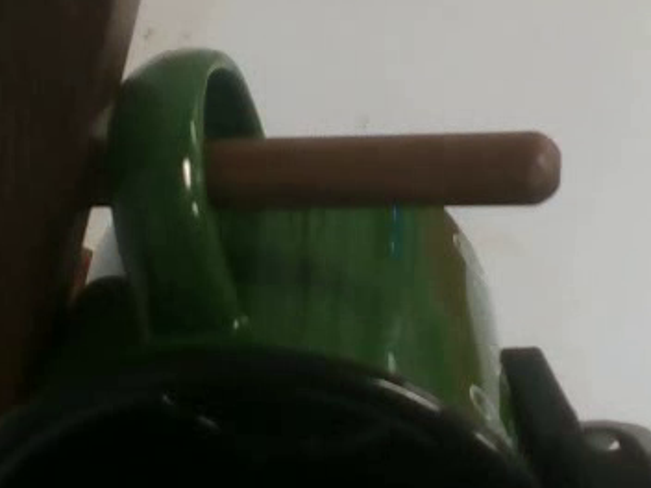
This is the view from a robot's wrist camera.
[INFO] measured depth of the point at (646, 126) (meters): 0.432
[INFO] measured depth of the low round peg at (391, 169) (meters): 0.140
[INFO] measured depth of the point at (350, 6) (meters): 0.419
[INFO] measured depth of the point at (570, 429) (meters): 0.148
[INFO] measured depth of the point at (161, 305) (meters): 0.139
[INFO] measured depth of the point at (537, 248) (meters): 0.375
